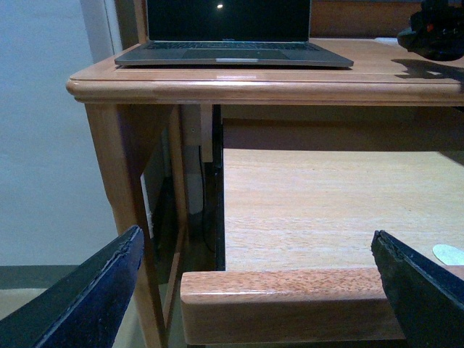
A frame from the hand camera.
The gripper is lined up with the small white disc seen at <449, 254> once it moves 14.3 cm to the right and 7.6 cm down.
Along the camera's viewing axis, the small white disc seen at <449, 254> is 19.9 cm out.
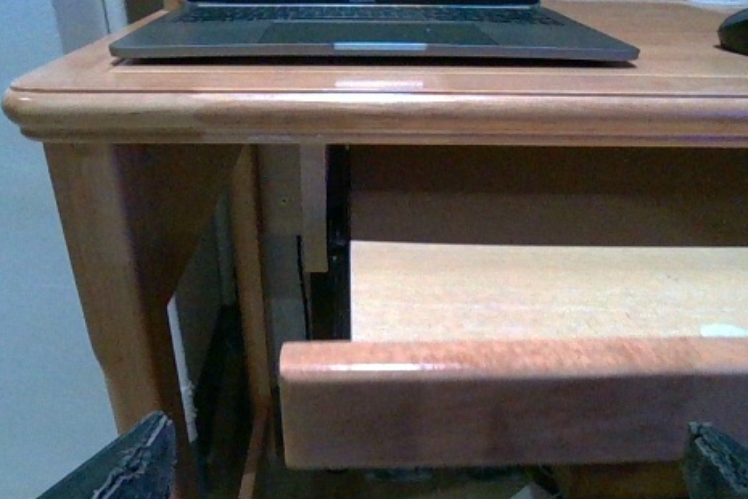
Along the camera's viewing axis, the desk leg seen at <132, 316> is 36.4 cm out.
